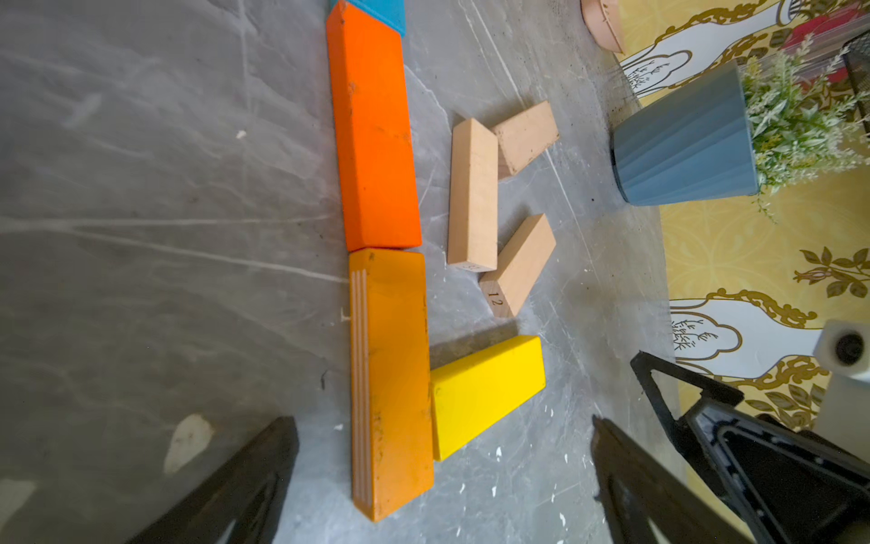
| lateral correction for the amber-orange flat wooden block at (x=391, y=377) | left |
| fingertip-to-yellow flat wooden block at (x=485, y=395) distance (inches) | 2 |
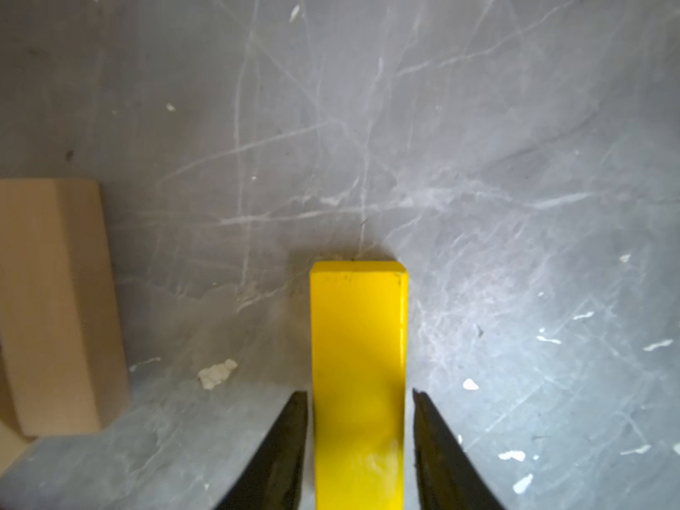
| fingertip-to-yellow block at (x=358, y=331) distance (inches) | 1 |
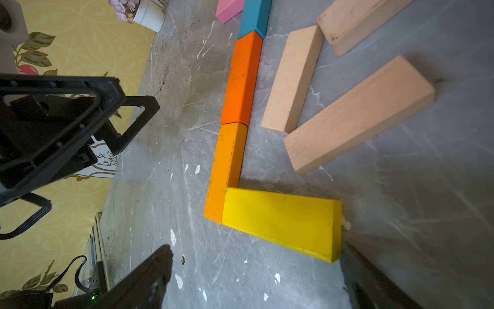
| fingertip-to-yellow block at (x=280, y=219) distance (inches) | 1 |
